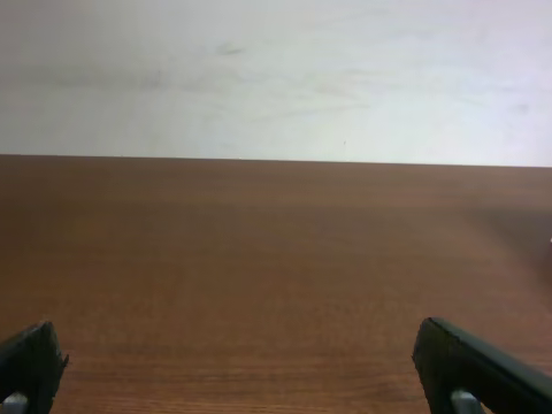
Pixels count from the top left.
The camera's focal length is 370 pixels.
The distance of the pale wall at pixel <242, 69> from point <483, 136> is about 400 mm.
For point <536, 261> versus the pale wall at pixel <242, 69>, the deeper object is the pale wall at pixel <242, 69>.
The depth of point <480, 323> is 341 mm.
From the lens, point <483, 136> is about 628 mm away.
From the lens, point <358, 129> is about 611 mm away.
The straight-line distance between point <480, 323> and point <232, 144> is 423 mm.
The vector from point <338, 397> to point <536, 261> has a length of 295 mm.
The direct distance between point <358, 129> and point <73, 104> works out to 456 mm.
